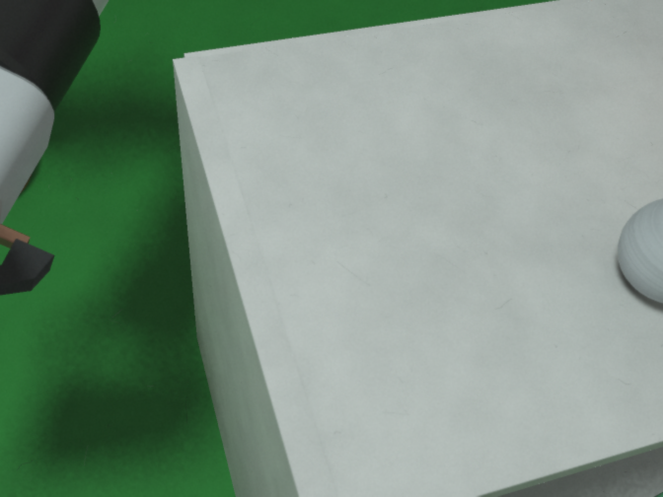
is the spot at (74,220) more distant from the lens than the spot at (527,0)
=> No
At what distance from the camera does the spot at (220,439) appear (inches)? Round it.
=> 22 inches
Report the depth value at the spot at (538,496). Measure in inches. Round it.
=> 22 inches
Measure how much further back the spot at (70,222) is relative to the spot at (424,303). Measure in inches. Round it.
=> 14 inches
